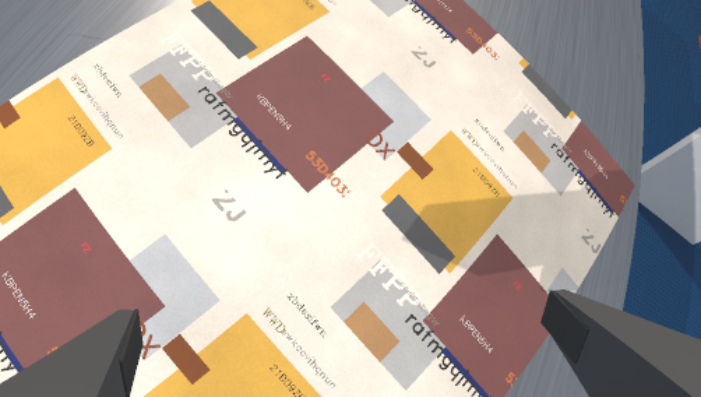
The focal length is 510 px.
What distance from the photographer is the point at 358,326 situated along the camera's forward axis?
0.174m

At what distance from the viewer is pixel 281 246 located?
0.176 m

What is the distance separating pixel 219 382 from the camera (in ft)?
0.501

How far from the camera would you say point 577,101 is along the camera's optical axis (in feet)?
0.835

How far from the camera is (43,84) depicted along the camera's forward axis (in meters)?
0.167

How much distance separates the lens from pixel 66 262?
5.87 inches

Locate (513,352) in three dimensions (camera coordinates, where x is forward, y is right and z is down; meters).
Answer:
(0.189, 0.065, 0.060)

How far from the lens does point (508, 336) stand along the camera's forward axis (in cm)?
19.1

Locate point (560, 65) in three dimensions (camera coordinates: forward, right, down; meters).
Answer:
(0.261, 0.118, -0.071)

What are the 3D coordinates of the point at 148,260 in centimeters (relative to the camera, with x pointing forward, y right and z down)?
(15.9, -6.6, 2.1)

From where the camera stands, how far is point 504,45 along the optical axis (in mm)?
251

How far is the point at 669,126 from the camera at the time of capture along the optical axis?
5.880 ft
